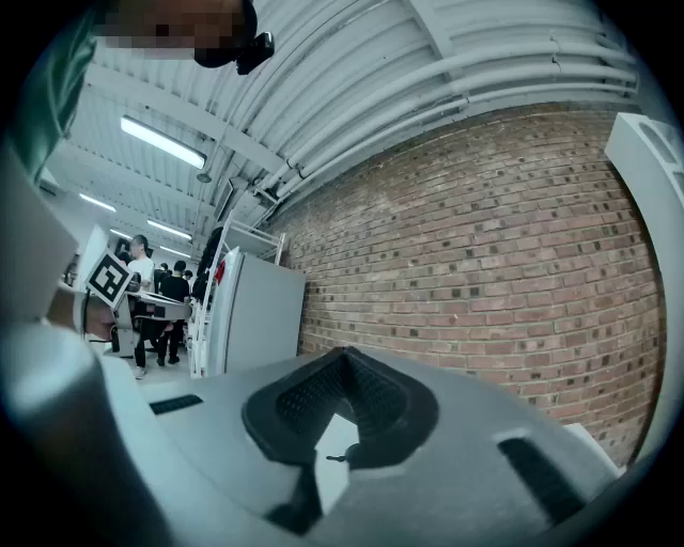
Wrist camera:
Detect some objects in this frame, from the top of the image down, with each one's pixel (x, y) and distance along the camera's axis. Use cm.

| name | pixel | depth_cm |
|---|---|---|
| white metal shelf rack | [235, 234] | 144.5 |
| white refrigerator | [253, 315] | 88.4 |

